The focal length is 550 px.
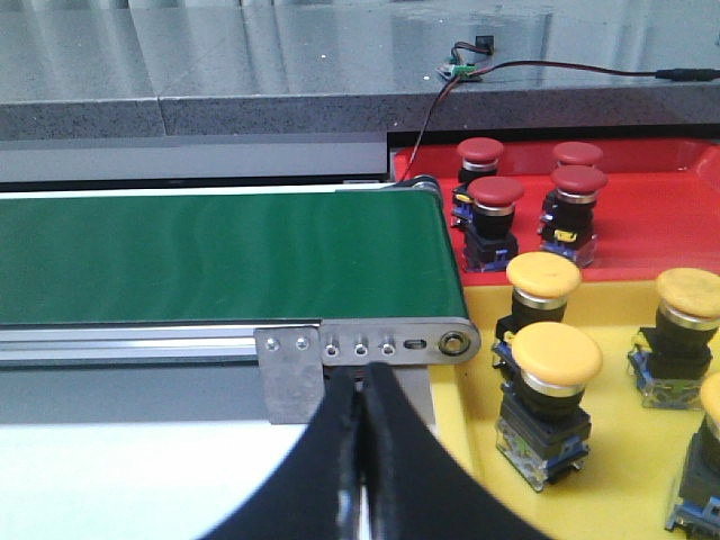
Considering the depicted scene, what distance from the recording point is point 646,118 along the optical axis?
1.775 feet

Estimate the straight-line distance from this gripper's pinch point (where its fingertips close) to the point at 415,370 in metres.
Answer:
0.203

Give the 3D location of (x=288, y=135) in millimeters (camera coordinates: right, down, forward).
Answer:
(-70, -124, 568)

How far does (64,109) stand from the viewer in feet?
1.767

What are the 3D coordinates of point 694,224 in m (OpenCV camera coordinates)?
(0.293, -0.028, 0.485)

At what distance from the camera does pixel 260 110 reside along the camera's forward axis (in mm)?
541

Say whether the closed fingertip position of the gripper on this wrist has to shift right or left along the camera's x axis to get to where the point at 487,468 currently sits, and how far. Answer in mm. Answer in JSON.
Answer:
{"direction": "right", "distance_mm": 64}

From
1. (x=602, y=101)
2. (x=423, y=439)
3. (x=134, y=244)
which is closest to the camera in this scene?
(x=423, y=439)

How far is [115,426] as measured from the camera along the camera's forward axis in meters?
0.320

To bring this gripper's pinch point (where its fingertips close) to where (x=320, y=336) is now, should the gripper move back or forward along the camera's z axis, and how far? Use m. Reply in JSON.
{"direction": "forward", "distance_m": 0.167}

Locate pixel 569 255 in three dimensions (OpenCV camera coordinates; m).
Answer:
(0.158, -0.001, 0.411)

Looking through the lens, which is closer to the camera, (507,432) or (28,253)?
(507,432)

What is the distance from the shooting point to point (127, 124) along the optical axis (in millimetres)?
548

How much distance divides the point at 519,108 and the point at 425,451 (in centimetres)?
51.1

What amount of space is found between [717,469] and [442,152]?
395mm

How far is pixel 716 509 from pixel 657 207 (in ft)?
1.101

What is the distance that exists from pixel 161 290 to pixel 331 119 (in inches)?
11.55

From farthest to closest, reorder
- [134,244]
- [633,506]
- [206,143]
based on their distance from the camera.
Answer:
[206,143]
[134,244]
[633,506]

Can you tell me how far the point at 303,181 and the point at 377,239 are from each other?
26.9 centimetres

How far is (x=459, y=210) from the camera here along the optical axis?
1.573 ft

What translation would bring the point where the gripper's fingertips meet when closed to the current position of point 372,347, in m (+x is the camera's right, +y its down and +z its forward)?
(0.006, 0.014, 0.168)

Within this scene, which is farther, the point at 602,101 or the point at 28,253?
the point at 602,101

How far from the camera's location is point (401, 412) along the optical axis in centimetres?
9.1

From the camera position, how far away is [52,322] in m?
0.291

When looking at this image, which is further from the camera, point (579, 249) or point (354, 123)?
point (354, 123)

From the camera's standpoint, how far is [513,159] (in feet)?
1.885

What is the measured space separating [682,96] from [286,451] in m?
0.487
